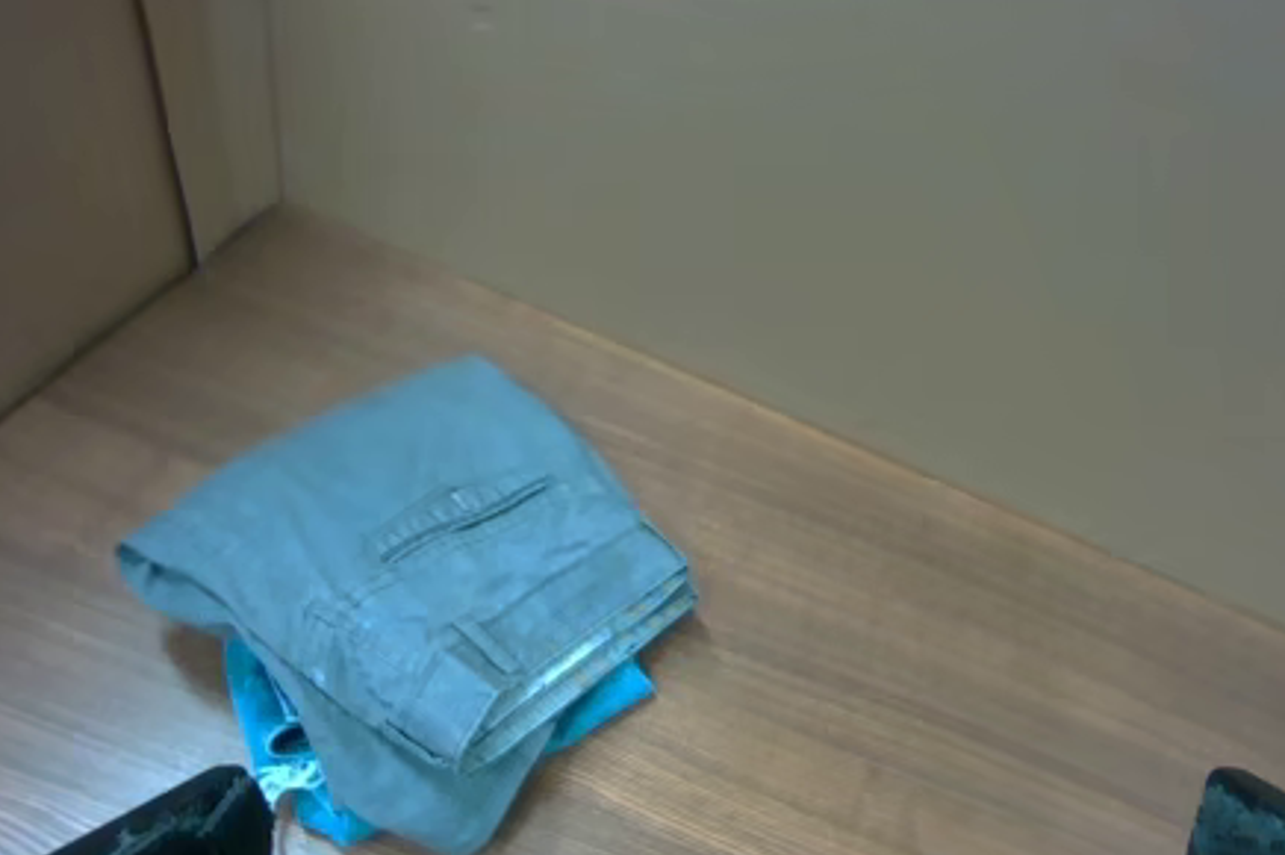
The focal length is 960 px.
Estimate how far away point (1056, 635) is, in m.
0.75
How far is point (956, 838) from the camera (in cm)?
62.0
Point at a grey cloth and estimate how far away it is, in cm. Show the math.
Position in the image: (422, 549)
Edge pixels: (283, 436), (552, 717)
Size in the image = √((552 − 283)² + (717 − 436)²) = 389 px
True size ≈ 23.4 cm
Distance from the camera = focal length × true size / size in the image = 960 × 23.4 / 389 = 57.7 cm
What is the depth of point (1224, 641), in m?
0.79
